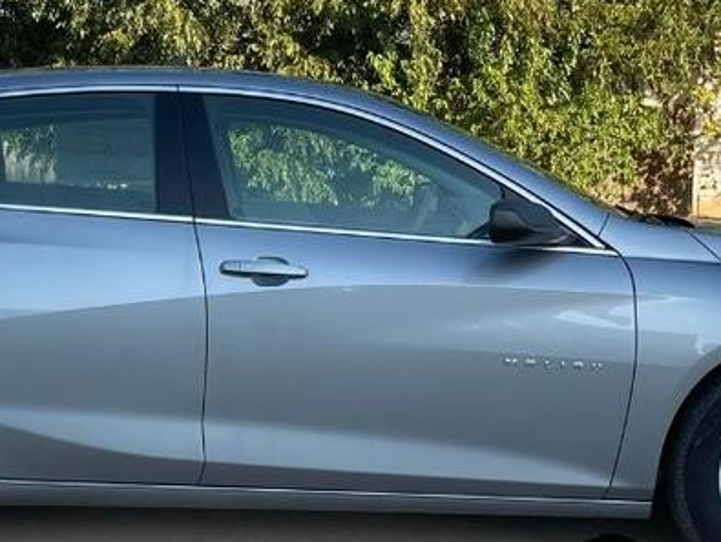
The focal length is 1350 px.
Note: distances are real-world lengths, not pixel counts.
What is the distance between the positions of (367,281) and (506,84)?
10114 mm

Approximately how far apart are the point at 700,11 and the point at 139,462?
11663 millimetres

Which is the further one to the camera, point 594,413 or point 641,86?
point 641,86

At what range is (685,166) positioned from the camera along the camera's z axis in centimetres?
1694

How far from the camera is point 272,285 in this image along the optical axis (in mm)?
4167

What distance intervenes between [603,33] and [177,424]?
10.6 metres

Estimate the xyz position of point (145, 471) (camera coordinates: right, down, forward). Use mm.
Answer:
(-686, 640, 4232)

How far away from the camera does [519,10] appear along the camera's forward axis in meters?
13.2

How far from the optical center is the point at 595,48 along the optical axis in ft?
46.1

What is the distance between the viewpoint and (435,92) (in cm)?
1419

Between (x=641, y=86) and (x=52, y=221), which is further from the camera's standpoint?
(x=641, y=86)

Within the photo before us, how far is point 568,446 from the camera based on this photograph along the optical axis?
169 inches

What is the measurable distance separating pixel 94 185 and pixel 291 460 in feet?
3.57

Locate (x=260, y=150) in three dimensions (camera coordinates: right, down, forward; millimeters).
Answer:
(-327, -389, 4372)

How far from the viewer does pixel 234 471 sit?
4236 millimetres

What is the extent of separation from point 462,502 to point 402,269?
779mm

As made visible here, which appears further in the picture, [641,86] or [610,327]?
[641,86]

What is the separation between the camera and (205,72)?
183 inches

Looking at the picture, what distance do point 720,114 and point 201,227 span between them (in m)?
13.2

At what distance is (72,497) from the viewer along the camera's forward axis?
429 cm

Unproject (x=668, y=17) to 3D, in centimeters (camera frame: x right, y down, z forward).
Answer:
(308, -254, 1401)
